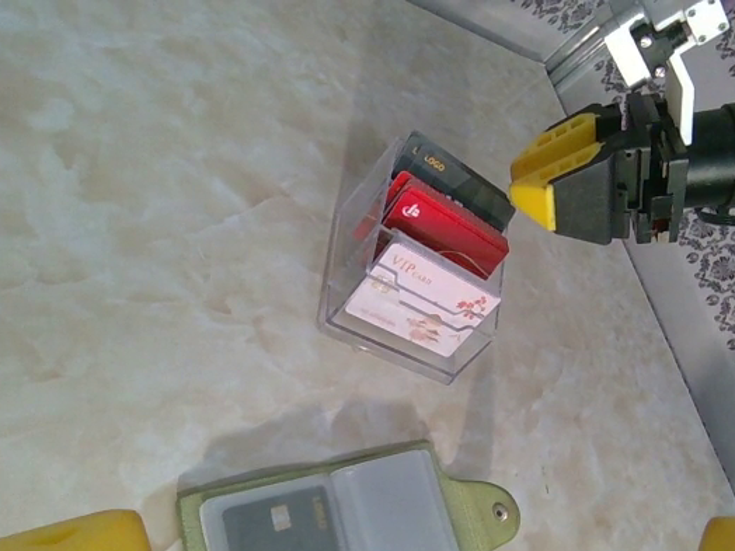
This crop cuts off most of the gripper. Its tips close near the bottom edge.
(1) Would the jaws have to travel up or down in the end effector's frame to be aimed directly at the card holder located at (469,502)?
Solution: Down.
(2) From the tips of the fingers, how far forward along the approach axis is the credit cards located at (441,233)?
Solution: About 27.0 centimetres.
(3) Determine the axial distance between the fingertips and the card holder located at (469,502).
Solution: About 19.4 centimetres.
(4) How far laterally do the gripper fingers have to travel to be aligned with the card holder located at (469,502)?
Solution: 2.9 centimetres right.
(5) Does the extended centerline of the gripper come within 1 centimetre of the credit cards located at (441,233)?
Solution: No.
